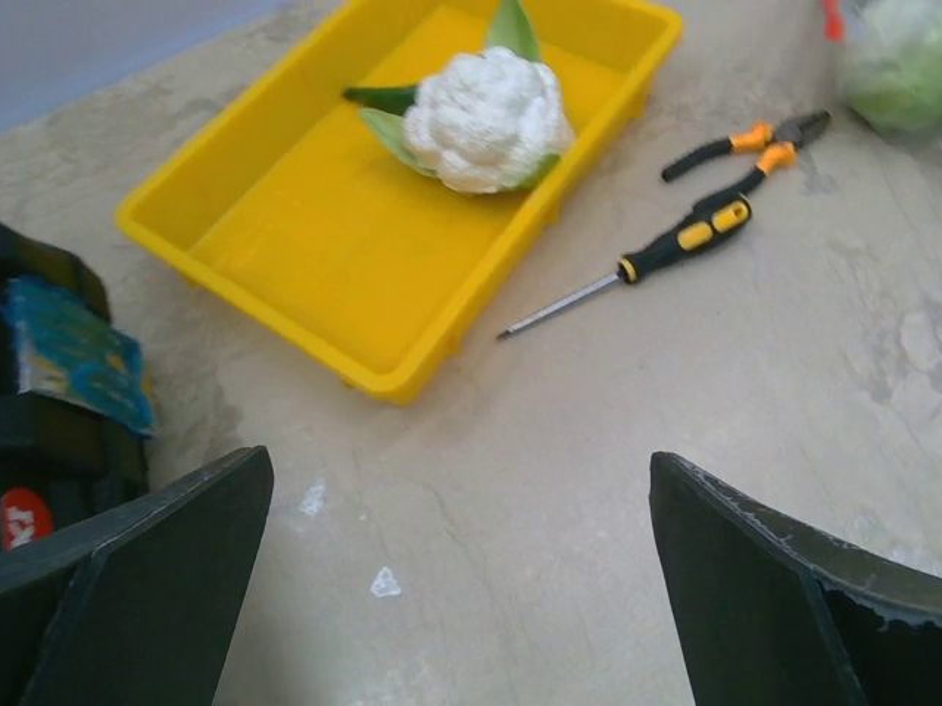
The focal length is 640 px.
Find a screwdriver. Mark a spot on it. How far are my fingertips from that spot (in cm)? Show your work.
Where the fingertips would meet: pixel (458, 461), depth: about 14.8 cm
Screwdriver: pixel (704, 228), depth: about 42.9 cm
Ahead = object depth - fingertip depth = 42.9 - 14.8 = 28.1 cm
Right of the fingertips: about 15.3 cm
Down from the fingertips: about -11.1 cm
Straight-line distance = sqrt(ahead^2 + right^2 + down^2) = sqrt(28.1^2 + 15.3^2 + (-11.1)^2) = 33.9 cm
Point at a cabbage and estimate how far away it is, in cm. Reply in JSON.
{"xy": [911, 59], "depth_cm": 43.5}
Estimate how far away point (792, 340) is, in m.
0.419
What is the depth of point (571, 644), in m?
0.347
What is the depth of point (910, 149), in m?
0.483
